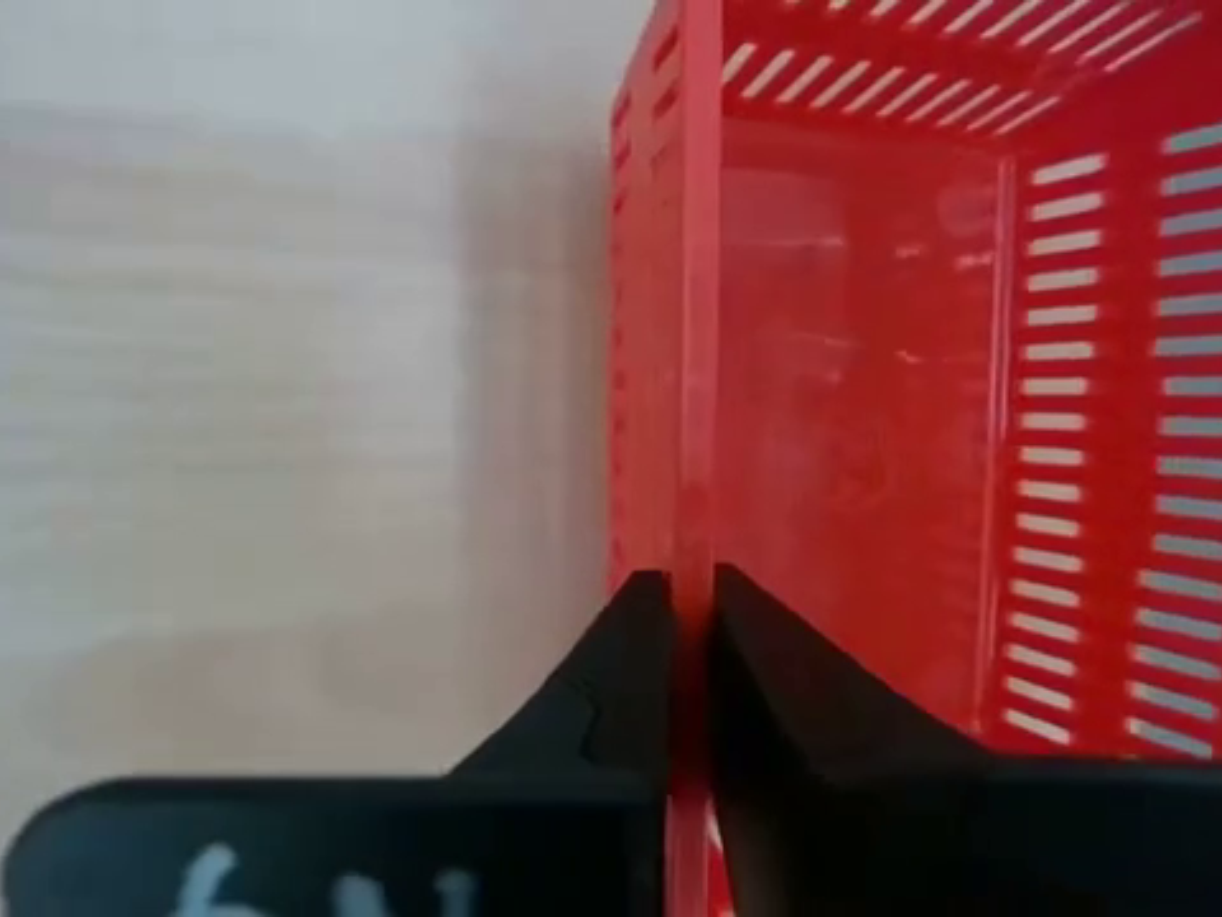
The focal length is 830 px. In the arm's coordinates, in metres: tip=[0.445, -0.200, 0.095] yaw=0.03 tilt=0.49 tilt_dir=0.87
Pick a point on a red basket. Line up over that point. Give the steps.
Red basket: at (978, 227)
Going straight down, the gripper lands at: (550, 558)
Offset right in the image ≈ 0.085 m
Offset up in the image ≈ 0.066 m
Image right, in the arm's axes = (cos(yaw), sin(yaw)) = (cos(0.03), sin(0.03)) = (1.000, 0.030)
Image up, in the arm's axes = (-sin(yaw), cos(yaw)) = (-0.030, 1.000)
Move = offset right * image right + offset up * image up = 0.085 * (1.000, 0.030) + 0.066 * (-0.030, 1.000) = (0.083, 0.069) m
New position = tip + move = (0.445, -0.200) + (0.083, 0.069) = (0.528, -0.131) m
Length of the move = sqrt(0.083^2 + 0.069^2) = 0.108 m
Lined up to begin with (within 0.02 m)? 0.108 >= 0.02, so no
